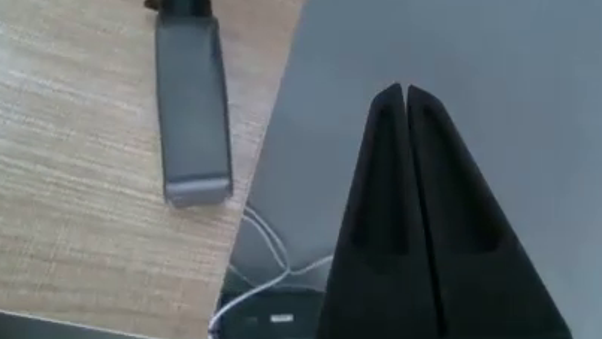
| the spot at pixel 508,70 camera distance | 121 cm. |
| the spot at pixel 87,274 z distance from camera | 29 cm. |
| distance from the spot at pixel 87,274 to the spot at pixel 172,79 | 12 cm. |
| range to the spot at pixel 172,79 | 26 cm. |
